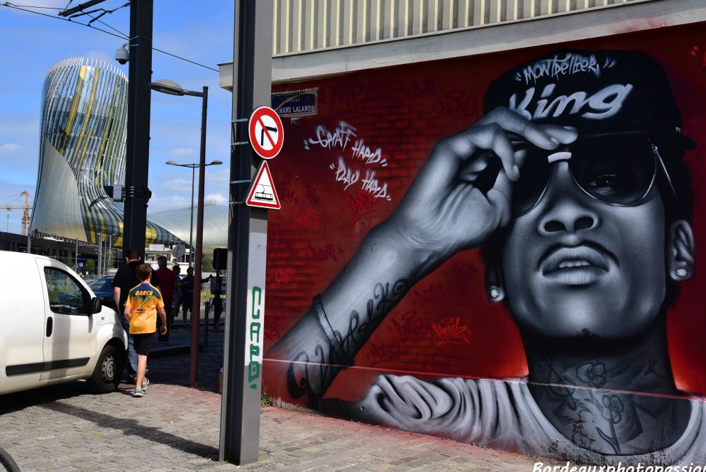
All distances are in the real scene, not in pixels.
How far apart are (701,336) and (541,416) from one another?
1.61 m

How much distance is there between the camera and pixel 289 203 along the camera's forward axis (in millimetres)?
9175

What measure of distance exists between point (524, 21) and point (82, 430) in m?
6.07

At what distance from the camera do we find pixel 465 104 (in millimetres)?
7860

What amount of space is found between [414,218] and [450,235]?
465 mm

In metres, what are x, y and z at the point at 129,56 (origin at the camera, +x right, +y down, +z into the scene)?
(-3.71, -2.98, 12.60)

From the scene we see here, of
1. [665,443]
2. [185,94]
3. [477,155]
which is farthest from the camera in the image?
[185,94]

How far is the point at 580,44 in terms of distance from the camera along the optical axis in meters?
7.14

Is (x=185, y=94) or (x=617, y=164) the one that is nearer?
(x=617, y=164)

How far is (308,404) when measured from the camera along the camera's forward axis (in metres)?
8.79

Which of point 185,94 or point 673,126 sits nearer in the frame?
point 673,126

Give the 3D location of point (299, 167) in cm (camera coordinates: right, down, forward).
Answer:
(-65, -82, 912)

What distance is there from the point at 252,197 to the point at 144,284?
13.4ft

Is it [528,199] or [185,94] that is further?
[185,94]

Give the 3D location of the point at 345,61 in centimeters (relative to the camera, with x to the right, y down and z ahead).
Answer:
(-9, -200, 867)

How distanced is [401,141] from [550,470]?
372cm

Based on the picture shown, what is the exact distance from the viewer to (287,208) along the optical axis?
9183 millimetres

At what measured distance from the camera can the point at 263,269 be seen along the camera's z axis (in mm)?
6855

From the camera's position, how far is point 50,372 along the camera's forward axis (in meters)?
8.92

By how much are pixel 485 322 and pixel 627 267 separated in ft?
4.88

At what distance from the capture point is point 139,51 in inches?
489

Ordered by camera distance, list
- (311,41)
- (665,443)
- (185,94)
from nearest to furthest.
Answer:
(665,443) < (311,41) < (185,94)

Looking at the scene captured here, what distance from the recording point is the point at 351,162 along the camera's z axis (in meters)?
8.67
